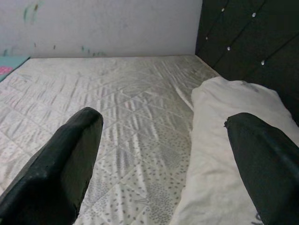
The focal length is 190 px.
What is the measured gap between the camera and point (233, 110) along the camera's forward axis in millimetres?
556

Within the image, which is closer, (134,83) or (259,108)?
(259,108)

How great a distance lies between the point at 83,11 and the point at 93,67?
1.275 ft

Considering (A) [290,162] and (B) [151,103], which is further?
(B) [151,103]

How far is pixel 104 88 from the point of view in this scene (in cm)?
97.3

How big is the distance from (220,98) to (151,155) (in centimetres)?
29.4

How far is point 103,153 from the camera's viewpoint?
23.80 inches

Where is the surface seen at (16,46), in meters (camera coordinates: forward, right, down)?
(1.279, -0.893, -0.438)

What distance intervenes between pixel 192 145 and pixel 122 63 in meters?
0.90

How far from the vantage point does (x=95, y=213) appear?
1.467 ft

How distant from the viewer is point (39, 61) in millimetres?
1253

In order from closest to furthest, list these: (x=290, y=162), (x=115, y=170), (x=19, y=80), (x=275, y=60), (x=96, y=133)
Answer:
(x=290, y=162) < (x=96, y=133) < (x=115, y=170) < (x=275, y=60) < (x=19, y=80)

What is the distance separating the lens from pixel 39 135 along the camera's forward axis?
0.66 m

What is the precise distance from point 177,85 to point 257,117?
954 mm

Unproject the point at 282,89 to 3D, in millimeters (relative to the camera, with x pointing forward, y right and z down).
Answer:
(763, 542, -90)

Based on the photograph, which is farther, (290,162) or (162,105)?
(162,105)

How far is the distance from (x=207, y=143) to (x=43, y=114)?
2.108 ft

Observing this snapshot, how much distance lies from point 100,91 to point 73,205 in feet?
2.99

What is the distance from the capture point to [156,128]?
722 mm

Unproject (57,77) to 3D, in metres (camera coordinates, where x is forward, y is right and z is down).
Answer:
(1.060, -0.510, -0.192)

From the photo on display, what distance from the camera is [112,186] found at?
507 millimetres

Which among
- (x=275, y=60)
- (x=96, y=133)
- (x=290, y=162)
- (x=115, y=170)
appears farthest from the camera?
(x=275, y=60)

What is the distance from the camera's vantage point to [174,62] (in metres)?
1.31
